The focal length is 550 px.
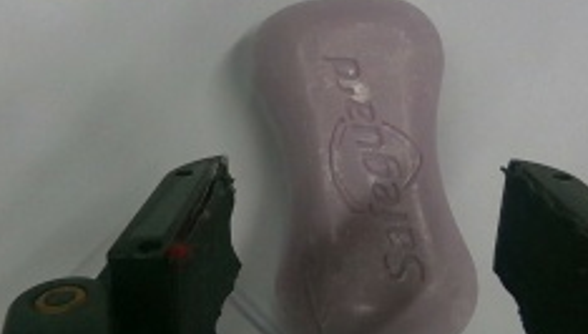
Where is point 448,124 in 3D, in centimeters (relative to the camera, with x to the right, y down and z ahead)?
(4.6, -1.3, 16.2)

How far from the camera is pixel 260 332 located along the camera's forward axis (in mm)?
152

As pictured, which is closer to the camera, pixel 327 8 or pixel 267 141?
pixel 327 8

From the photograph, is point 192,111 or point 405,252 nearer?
point 405,252

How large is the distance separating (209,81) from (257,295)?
6.3 cm

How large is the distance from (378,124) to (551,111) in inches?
2.66

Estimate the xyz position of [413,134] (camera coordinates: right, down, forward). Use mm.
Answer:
(29, -8, 131)

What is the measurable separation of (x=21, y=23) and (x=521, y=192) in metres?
0.146

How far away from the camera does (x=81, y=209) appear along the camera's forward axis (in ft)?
0.512

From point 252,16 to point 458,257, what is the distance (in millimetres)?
92

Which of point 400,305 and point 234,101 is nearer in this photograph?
point 400,305

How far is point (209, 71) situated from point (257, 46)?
0.026m

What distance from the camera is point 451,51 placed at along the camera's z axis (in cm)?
16.6

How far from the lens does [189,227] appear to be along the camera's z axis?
3.28 inches

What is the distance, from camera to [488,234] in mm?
158

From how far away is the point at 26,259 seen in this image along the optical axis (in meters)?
0.154

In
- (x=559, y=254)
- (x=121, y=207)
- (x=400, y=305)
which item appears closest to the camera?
(x=559, y=254)

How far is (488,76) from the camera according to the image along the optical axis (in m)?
0.165

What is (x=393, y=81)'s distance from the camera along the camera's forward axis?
132 mm

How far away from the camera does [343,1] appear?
0.141 metres

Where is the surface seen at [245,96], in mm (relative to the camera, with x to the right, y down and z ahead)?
(-14, -21, 162)

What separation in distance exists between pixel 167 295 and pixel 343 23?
3.38 inches

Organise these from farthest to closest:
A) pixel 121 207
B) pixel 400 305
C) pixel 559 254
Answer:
pixel 121 207, pixel 400 305, pixel 559 254
